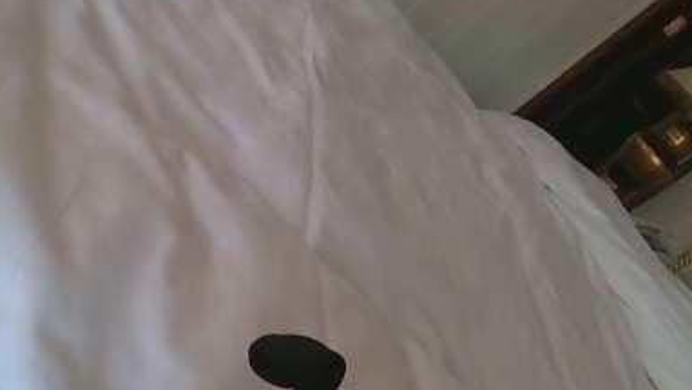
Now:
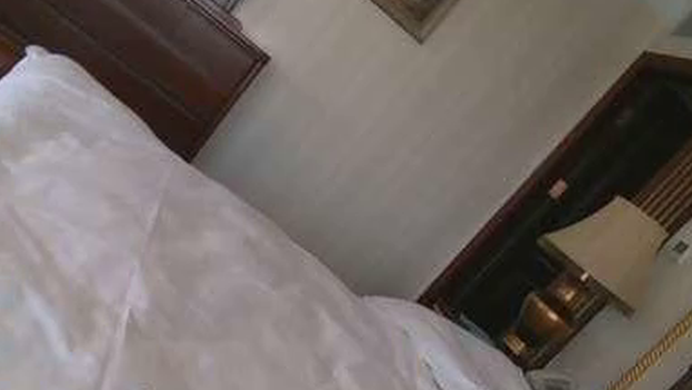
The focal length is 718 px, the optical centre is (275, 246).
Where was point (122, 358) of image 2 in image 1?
[321, 104]
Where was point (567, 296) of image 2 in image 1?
[677, 141]
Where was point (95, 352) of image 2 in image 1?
[296, 88]
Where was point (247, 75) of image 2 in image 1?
out of view
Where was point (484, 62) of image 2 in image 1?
out of view
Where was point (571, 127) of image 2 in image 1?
out of view
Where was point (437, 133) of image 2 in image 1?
out of view
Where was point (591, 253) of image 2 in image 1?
out of view
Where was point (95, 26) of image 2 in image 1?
out of view
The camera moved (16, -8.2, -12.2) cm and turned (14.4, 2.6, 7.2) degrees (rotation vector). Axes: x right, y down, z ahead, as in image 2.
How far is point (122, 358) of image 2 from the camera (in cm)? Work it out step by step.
Match in image 1: (321, 104)
Lens distortion: small
Corrected for the turn = (321, 104) rotated by (-14.4, -2.6, -7.2) degrees = (281, 283)
Shift in x = 281 − 122 = 159 px
Pixels from centre = 281 − 275 = 6 px
Depth = (focal length × move right − pixels from centre × move ahead) ÷ shift = (718 × 16 − 6 × (-12.2)) ÷ 159 = (11488 − (-73.2)) ÷ 159 = 11561.2 ÷ 159 = 72.7 cm
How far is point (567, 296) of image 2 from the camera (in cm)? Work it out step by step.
Match in image 1: (677, 141)
Lens distortion: small
Corrected for the turn = (677, 141) rotated by (-14.4, -2.6, -7.2) degrees = (626, 276)
Shift in x = 626 − 567 = 59 px
Pixels from centre = 626 − 275 = 351 px
Depth = (focal length × move right − pixels from centre × move ahead) ÷ shift = (718 × 16 − 351 × (-12.2)) ÷ 59 = (11488 − (-4282.2)) ÷ 59 = 15770.2 ÷ 59 = 267.3 cm
